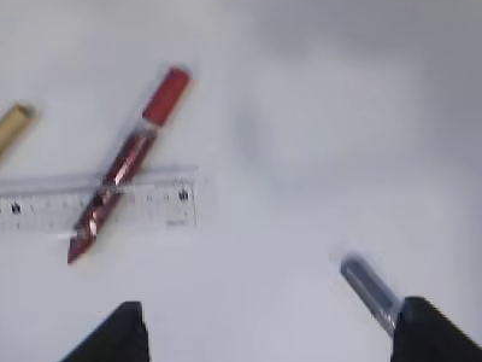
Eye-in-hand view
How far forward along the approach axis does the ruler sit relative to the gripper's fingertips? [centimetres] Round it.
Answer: About 21 cm
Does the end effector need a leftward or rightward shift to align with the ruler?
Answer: Left
